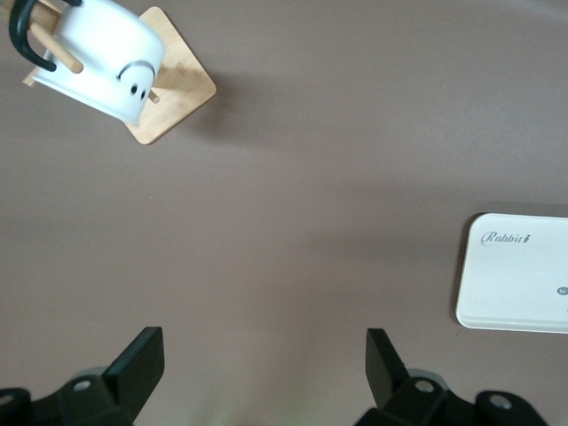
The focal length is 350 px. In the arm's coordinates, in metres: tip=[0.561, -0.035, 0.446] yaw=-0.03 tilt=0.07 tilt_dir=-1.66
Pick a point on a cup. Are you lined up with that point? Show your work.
Cup: at (103, 55)
Going straight down, the gripper lands at: (282, 211)
Error right in the picture ≈ -0.144 m
Error up in the picture ≈ 0.181 m
Picture right, in the arm's axes = (cos(yaw), sin(yaw)) = (cos(-0.03), sin(-0.03)) = (1.000, -0.030)
Picture up, in the arm's axes = (-sin(yaw), cos(yaw)) = (0.030, 1.000)
Move = error right × picture right + error up × picture up = -0.144 × (1.000, -0.030) + 0.181 × (0.030, 1.000) = (-0.139, 0.185) m
Goal = tip + move = (0.561, -0.035) + (-0.139, 0.185) = (0.422, 0.150) m
Length of the move = √((-0.139)² + 0.185²) = 0.231 m
Lined up (within 0.02 m)? 0.231 ≥ 0.02, so no
